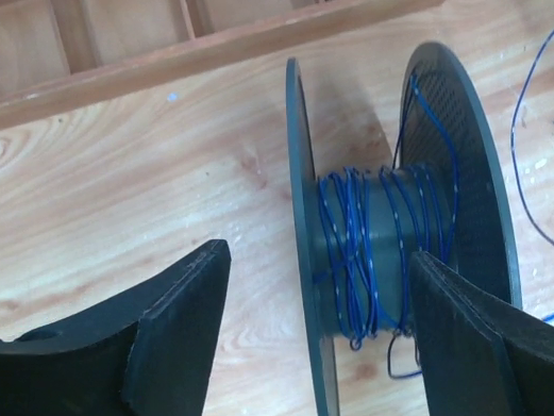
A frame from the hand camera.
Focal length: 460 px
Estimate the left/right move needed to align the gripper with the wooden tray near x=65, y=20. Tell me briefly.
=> Just about 172 mm left.
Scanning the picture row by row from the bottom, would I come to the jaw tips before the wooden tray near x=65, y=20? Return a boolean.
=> True.
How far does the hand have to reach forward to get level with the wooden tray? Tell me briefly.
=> 199 mm forward.
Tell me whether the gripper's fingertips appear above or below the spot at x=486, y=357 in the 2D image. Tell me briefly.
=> The gripper's fingertips appear above the spot at x=486, y=357 in the 2D image.
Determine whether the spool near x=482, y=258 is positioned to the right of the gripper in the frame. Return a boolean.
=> True
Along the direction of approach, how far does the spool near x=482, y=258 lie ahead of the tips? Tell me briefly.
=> 8 mm more.
